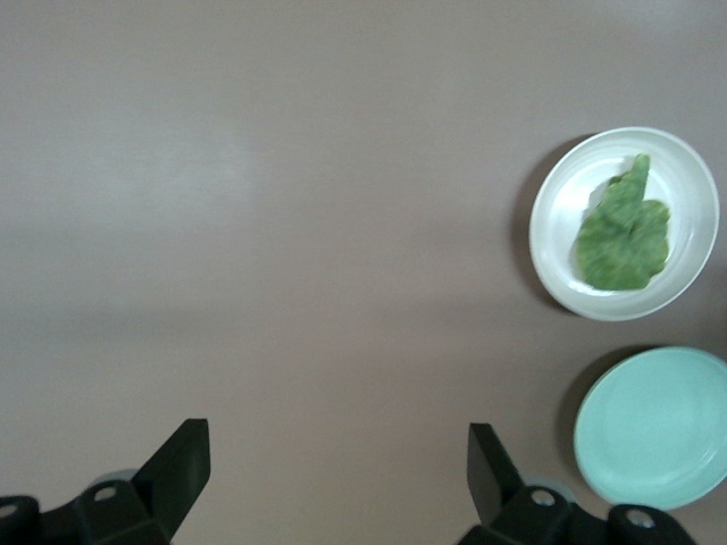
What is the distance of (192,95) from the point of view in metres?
0.44

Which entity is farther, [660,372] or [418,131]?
[660,372]

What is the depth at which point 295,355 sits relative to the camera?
19.30 inches

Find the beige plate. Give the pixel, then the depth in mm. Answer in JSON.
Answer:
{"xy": [557, 227], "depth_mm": 467}

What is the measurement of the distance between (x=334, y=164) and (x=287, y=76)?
3.83 inches

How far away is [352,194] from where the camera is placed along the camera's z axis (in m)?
0.46

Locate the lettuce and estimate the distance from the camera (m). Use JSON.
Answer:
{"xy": [621, 234], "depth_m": 0.459}

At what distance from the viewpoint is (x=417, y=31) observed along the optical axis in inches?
17.18

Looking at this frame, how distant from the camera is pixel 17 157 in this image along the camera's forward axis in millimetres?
445

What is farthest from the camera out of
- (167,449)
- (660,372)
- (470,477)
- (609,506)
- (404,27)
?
(609,506)

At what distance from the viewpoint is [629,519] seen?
0.313 feet

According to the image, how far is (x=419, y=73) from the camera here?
44.3 centimetres

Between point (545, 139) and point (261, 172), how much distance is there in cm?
29.8

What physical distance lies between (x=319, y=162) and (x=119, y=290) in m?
0.26

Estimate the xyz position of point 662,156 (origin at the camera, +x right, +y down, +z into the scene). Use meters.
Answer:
(0.305, -0.125, 0.450)

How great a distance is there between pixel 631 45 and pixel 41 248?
64.7cm

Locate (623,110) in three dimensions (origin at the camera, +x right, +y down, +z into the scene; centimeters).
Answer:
(26.8, -17.4, 45.6)

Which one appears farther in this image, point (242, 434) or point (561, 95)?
point (242, 434)

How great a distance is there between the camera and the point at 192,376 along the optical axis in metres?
0.49
